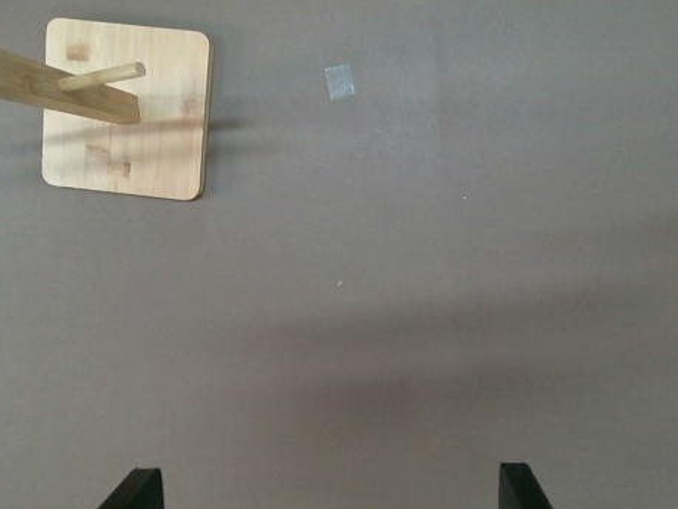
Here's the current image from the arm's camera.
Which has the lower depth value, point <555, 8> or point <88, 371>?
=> point <555, 8>
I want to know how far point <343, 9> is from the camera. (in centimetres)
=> 53.6
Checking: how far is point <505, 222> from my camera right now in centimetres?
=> 53.9
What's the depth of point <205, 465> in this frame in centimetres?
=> 60.3
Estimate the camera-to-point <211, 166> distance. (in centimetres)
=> 56.8
